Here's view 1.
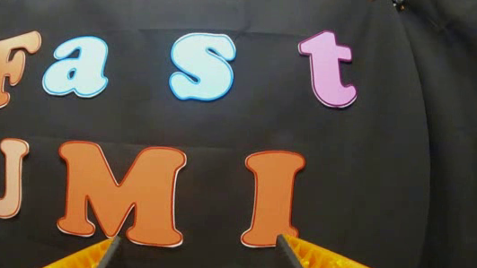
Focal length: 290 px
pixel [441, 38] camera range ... 89.0 centimetres
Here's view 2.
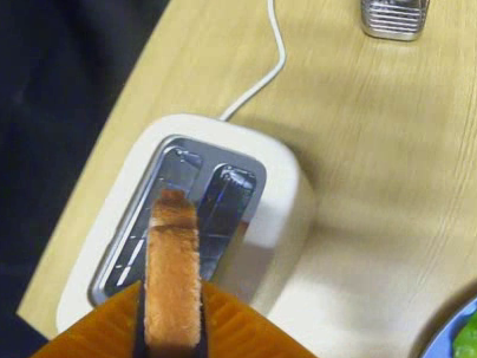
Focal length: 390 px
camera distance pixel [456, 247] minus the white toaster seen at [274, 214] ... 10.0 centimetres
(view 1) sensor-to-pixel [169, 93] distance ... 85.4 centimetres
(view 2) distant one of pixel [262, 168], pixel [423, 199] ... Pixel [423, 199]
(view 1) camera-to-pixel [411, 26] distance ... 98.3 centimetres
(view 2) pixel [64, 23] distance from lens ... 68.9 centimetres
